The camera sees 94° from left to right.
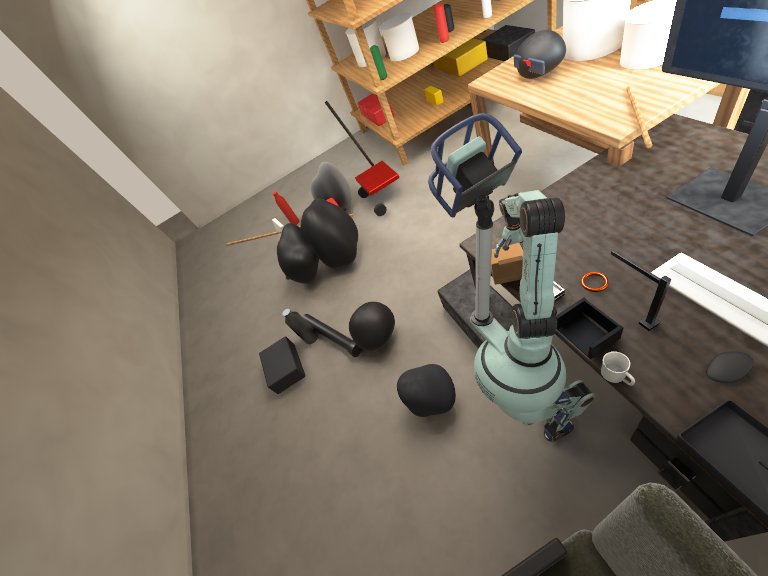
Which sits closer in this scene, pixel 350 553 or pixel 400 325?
pixel 350 553

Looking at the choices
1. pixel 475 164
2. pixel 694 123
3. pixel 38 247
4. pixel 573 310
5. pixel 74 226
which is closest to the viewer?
pixel 475 164

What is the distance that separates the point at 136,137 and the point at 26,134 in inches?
35.11

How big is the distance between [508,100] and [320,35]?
2745 millimetres

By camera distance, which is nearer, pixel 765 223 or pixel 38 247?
pixel 765 223

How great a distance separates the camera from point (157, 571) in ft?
6.31

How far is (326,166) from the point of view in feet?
11.46

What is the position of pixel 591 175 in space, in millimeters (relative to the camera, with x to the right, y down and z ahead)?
(1104, -599, 1909)

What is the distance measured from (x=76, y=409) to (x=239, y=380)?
3.370 ft

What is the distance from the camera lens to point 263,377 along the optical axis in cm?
281.6

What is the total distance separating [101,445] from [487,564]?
2.17 metres

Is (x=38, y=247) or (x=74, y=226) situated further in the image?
(x=74, y=226)

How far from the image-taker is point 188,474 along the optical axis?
252.0 centimetres

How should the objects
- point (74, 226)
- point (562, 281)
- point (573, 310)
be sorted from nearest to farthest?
point (573, 310), point (562, 281), point (74, 226)

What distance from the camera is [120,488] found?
2.01 metres

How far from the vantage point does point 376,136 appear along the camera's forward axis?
4.56 m

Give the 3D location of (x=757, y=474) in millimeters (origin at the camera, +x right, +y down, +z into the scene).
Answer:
(1053, 526, 1011)

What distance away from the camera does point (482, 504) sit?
5.975 ft

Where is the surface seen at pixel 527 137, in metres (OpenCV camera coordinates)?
(1.397, -1.465, 3.493)

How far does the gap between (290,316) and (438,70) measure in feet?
11.91

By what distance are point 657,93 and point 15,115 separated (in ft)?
15.96

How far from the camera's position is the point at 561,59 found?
2.21m

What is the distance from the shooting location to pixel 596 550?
1159 millimetres
